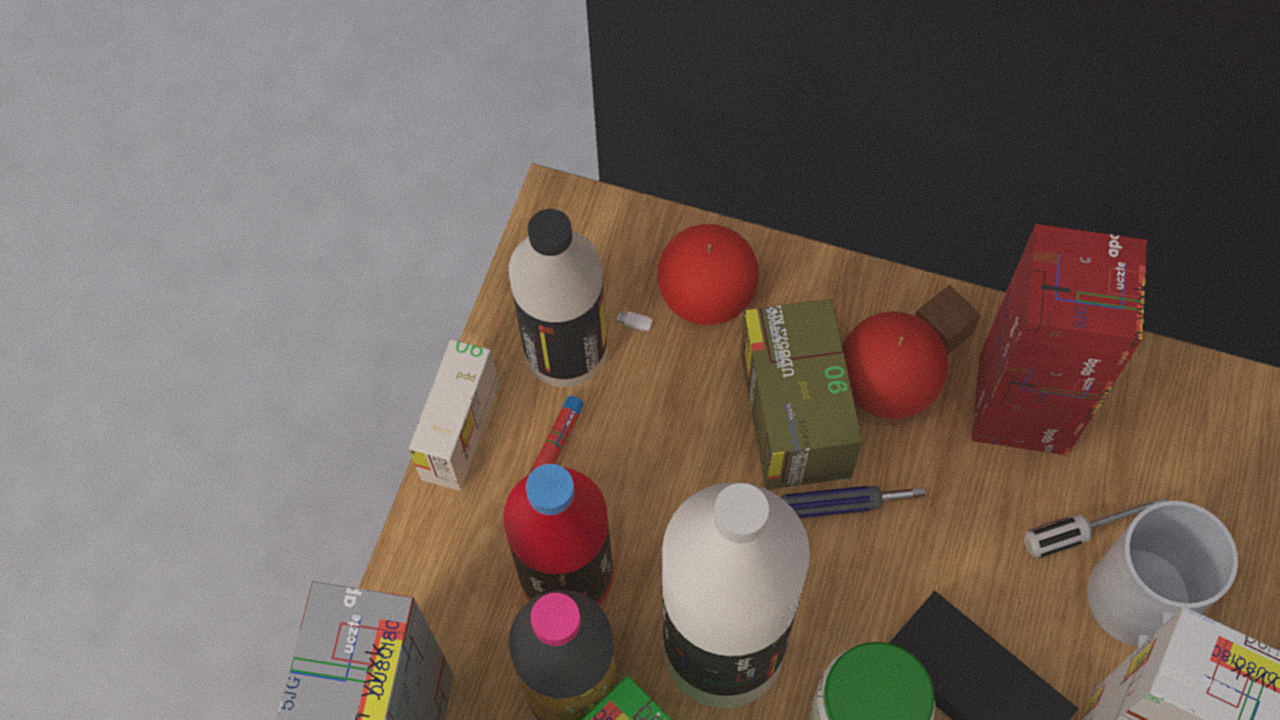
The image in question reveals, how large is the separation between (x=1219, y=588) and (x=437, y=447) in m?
0.555

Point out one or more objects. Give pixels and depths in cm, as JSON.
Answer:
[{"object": "bottle", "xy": [559, 533], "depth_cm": 104.4}, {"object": "mug", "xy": [1167, 564], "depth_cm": 118.8}]

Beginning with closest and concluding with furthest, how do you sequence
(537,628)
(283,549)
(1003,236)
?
(537,628) < (1003,236) < (283,549)

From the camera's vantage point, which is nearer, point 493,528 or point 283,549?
point 493,528

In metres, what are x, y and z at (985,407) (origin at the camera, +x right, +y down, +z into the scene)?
(0.254, 0.035, 1.181)

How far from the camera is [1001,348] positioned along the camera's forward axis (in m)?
1.144

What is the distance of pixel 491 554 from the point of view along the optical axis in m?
1.203

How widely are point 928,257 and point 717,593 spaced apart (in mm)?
772

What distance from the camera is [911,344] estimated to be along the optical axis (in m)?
1.186

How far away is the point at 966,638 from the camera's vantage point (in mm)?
1140

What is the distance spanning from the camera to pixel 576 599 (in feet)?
3.396

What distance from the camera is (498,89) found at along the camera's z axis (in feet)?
7.020

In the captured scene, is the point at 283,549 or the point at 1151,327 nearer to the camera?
the point at 1151,327

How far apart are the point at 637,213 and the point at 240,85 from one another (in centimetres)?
101.5

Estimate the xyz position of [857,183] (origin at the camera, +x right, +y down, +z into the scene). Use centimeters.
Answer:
(20.9, -16.9, 153.9)

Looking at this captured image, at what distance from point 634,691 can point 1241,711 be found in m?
0.384

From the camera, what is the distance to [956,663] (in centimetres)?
113.2

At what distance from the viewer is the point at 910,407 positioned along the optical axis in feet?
3.922
